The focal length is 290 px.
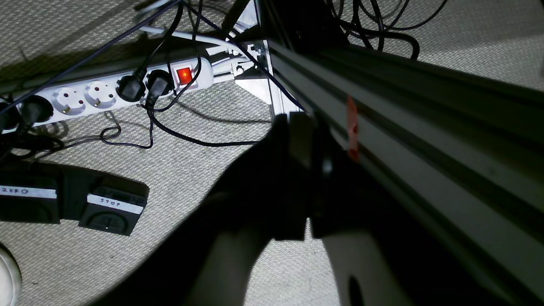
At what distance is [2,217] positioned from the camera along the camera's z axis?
0.568 meters

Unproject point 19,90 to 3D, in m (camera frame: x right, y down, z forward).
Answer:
(-0.352, -0.088, 0.425)

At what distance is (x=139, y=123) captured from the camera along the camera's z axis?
57.1cm

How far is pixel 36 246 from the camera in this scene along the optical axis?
0.645 metres

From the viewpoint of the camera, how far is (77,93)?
1.440 ft

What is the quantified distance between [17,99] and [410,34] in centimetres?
67.0

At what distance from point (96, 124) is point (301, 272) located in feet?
1.980

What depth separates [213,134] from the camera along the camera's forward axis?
60.5cm

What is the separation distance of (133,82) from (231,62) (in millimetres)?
147

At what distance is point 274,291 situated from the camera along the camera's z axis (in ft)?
2.657

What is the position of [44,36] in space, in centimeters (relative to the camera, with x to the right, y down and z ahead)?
(-36.1, -18.6, 47.8)

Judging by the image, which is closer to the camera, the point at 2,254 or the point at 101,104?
the point at 101,104

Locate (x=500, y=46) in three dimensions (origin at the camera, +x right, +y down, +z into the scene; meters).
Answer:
(0.529, -0.245, 0.611)

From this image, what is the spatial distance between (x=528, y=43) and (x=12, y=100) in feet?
3.281

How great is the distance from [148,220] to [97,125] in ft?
0.763

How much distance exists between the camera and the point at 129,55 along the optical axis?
49.2cm

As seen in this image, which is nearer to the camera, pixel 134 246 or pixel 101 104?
pixel 101 104

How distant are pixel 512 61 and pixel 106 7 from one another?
0.858m

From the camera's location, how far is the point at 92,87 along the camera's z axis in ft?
1.440

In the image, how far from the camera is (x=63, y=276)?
0.691 metres
